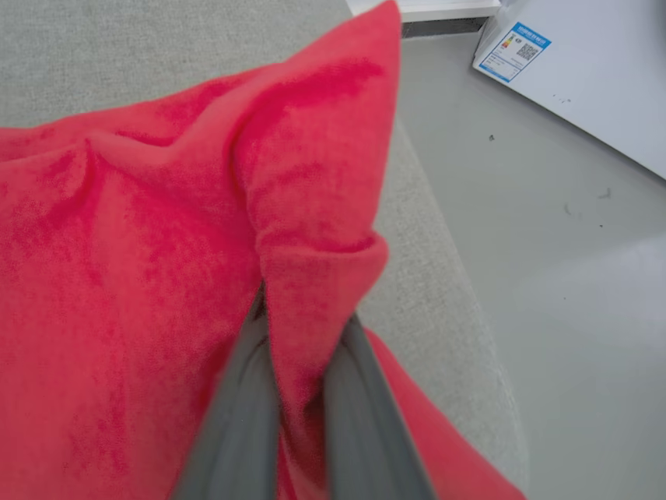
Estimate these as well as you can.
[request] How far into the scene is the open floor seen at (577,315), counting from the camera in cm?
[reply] Roughly 60.3 cm
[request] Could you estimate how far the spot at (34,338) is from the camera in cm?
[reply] Roughly 13.6 cm
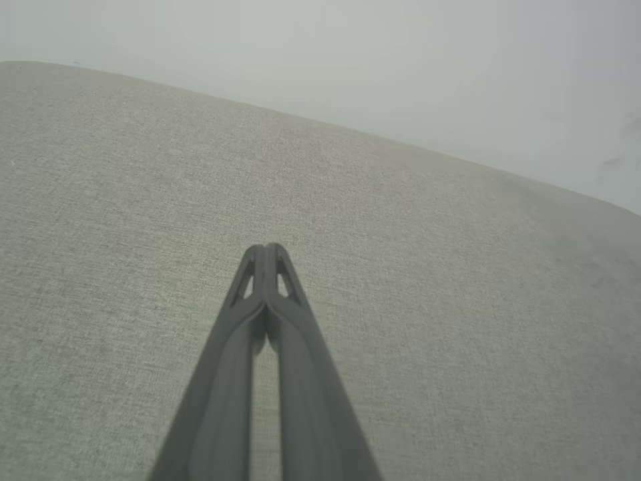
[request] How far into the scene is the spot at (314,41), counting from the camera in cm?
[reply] Roughly 56.6 cm
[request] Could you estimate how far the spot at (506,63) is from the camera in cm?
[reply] Roughly 61.2 cm
